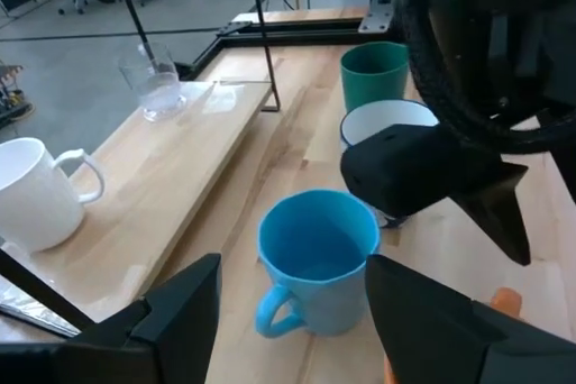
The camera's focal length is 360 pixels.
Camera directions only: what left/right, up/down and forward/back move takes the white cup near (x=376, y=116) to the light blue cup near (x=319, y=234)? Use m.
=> left 0.059, down 0.109, back 0.026
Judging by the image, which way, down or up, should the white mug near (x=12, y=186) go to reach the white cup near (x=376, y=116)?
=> up
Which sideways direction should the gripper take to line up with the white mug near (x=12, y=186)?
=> left
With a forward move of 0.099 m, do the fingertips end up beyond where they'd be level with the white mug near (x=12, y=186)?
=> no
